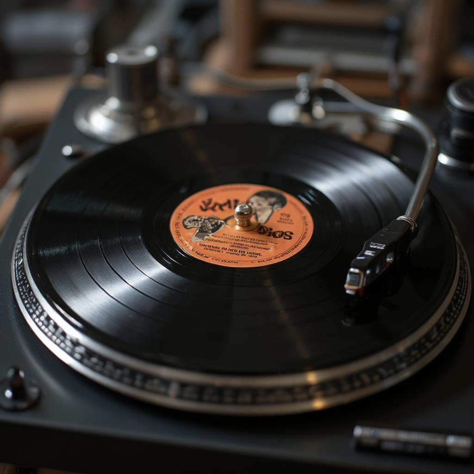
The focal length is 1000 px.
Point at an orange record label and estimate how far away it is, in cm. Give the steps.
Position in the image: (238, 242)
Edge pixels: (170, 225), (312, 226)
Apparent size = sqrt((312 - 170)^2 + (226 - 225)^2) = 142 px
Actual size ≈ 10.4 cm
Distance = focal length * actual size / apparent size = 1000 * 10.4 / 142 = 73.2 cm
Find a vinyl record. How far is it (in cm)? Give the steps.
Position in the image: (222, 277)
Edge pixels: (14, 264), (458, 257)
Apparent size = sqrt((458 - 14)^2 + (264 - 257)^2) = 444 px
Actual size ≈ 30.4 cm
Distance = focal length * actual size / apparent size = 1000 * 30.4 / 444 = 68.5 cm
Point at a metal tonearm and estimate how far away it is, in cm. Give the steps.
Position in the image: (402, 224)
Edge pixels: (362, 290), (391, 109)
Apparent size = sqrt((391 - 362)^2 + (290 - 109)^2) = 183 px
Actual size ≈ 12.3 cm
Distance = focal length * actual size / apparent size = 1000 * 12.3 / 183 = 67.2 cm
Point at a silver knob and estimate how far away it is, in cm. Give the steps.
Position in the image: (134, 99)
Edge pixels: (76, 112), (202, 107)
Apparent size = sqrt((202 - 76)^2 + (112 - 107)^2) = 126 px
Actual size ≈ 10.9 cm
Distance = focal length * actual size / apparent size = 1000 * 10.9 / 126 = 86.5 cm
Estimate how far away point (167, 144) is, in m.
0.794
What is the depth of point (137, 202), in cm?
73.5
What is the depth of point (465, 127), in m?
0.794
